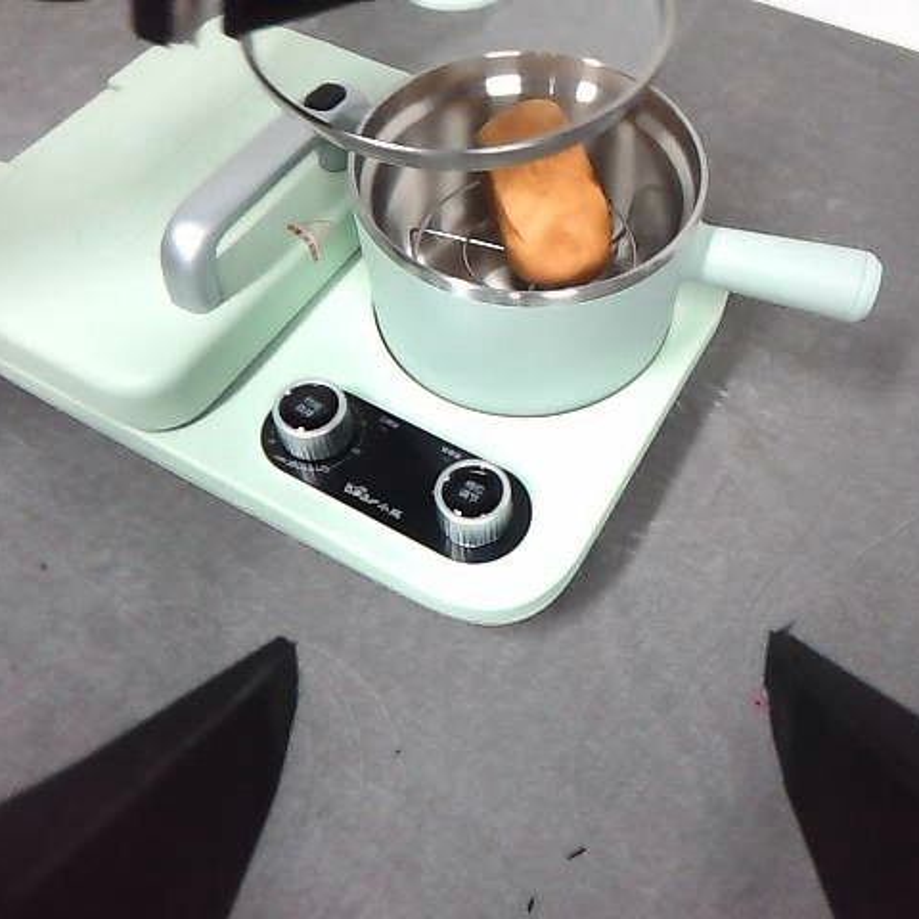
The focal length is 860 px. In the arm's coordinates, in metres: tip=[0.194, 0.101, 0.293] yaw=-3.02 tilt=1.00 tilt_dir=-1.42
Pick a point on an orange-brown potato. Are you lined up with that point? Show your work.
Orange-brown potato: at (544, 194)
Spot straight below the gripper: below the picture
Error right in the picture: about 0.002 m
Error up in the picture: about 0.260 m
Picture right, in the arm's axes = (cos(yaw), sin(yaw)) = (cos(-3.02), sin(-3.02)) = (-0.993, -0.121)
Picture up, in the arm's axes = (-sin(yaw), cos(yaw)) = (0.121, -0.993)
Move = error right * picture right + error up * picture up = 0.002 * (-0.993, -0.121) + 0.260 * (0.121, -0.993) = (0.029, -0.258) m
New position = tip + move = (0.194, 0.101) + (0.029, -0.258) = (0.223, -0.157) m
Length of the move = sqrt(0.029^2 + (-0.258)^2) = 0.260 m
Lined up (within 0.02 m)? 0.260 >= 0.02, so no
